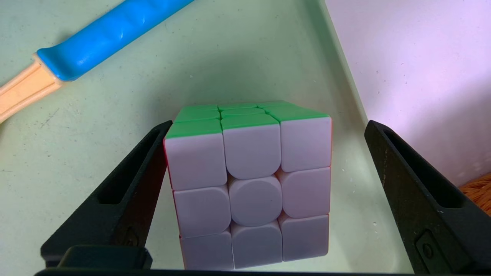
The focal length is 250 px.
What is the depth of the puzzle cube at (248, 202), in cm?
9.1
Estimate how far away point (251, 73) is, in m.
0.13
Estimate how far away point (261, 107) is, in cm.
11.5
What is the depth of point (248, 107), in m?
0.12
